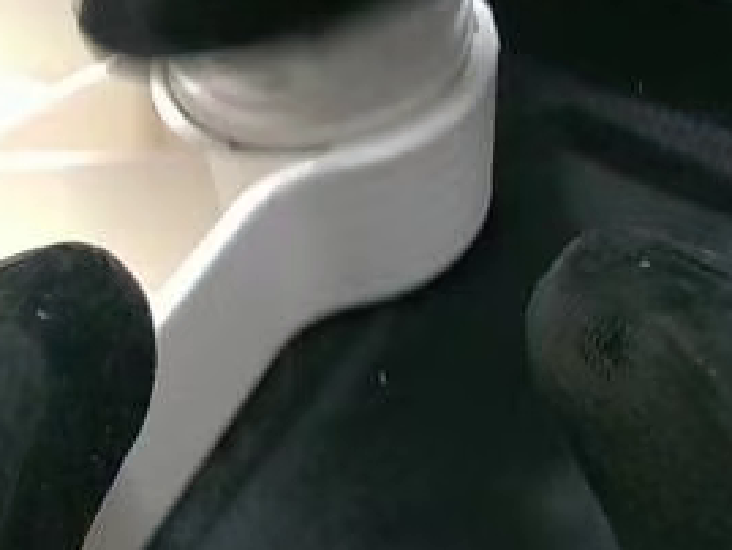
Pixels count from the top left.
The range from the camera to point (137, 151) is 173 millimeters.
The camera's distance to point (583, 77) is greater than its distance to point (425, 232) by 26 millimeters.
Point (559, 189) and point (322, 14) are 64 millimeters apart.
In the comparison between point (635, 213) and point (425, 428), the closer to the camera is point (425, 428).
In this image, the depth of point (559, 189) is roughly 177 millimeters.
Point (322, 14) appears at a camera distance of 126 millimeters.
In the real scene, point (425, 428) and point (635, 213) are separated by 50 millimeters, point to point.
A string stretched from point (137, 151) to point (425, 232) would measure 48 millimeters.
